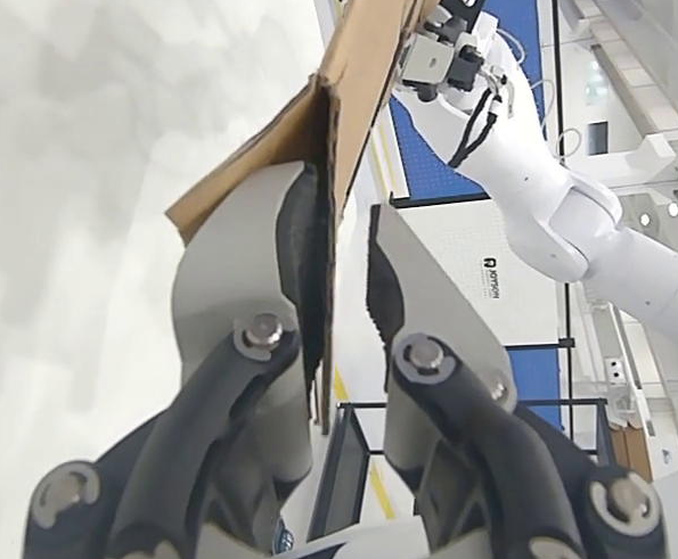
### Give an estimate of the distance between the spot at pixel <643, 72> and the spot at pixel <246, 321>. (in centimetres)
Approx. 709.7 centimetres.

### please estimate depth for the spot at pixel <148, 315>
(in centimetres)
Approx. 32.4 centimetres.

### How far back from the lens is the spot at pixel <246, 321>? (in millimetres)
Approx. 94 millimetres.

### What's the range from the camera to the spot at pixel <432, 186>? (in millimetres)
Approx. 3461 millimetres.

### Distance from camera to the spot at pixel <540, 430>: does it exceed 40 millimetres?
Yep.

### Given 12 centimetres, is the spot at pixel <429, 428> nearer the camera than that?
Yep.

